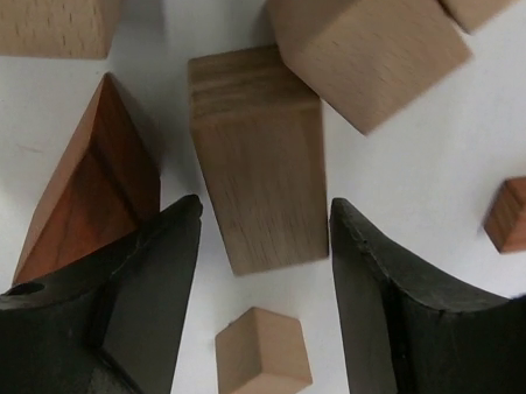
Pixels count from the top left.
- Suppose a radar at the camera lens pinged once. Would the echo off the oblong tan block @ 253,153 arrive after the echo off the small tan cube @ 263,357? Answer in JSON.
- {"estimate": "no"}
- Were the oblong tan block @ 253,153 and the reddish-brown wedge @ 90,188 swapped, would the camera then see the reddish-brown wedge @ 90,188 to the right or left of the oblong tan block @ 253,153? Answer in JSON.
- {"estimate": "right"}
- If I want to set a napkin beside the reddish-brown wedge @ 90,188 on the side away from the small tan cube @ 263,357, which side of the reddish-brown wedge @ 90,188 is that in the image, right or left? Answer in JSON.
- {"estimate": "left"}
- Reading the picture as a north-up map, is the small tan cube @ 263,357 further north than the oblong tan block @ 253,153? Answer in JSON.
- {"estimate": "no"}
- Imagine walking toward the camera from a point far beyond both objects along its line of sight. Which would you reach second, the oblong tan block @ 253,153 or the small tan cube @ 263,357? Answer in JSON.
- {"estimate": "the oblong tan block"}
